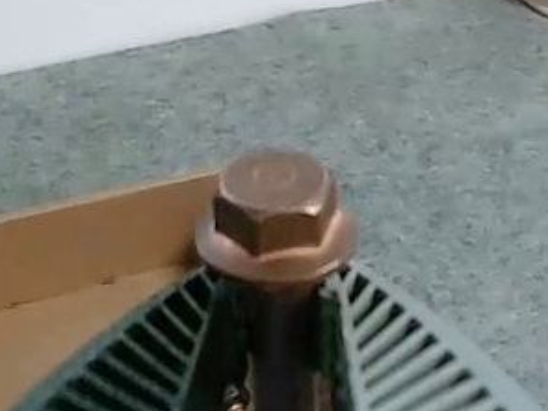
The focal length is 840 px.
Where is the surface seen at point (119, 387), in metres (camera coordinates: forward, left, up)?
(0.105, 0.019, -0.022)

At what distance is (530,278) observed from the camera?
1.351 feet

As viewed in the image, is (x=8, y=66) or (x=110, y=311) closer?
(x=110, y=311)

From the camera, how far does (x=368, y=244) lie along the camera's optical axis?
415 millimetres

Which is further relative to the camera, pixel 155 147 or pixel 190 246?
pixel 155 147

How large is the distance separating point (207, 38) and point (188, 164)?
13.0cm

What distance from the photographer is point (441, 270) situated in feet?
1.34

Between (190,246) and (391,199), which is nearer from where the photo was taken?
(190,246)

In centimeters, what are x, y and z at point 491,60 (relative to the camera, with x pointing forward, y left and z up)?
(55.9, -14.7, 9.8)

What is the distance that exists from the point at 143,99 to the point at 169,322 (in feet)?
1.25

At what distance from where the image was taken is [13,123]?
454mm

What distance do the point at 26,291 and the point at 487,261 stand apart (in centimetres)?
21.8

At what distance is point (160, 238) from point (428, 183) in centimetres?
16.0

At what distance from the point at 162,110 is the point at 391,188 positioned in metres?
0.14

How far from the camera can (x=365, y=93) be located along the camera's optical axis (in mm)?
514

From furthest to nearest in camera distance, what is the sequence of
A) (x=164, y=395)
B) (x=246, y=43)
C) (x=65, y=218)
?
(x=246, y=43) → (x=65, y=218) → (x=164, y=395)

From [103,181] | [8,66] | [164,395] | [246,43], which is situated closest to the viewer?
[164,395]

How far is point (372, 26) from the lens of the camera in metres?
0.57

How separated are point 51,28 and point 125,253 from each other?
7.22 inches

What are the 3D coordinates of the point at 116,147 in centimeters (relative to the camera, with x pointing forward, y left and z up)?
(44.9, 8.5, 3.1)

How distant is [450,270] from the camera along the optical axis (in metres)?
0.41

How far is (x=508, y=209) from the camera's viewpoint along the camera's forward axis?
44.8 centimetres

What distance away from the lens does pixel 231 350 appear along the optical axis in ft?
0.41
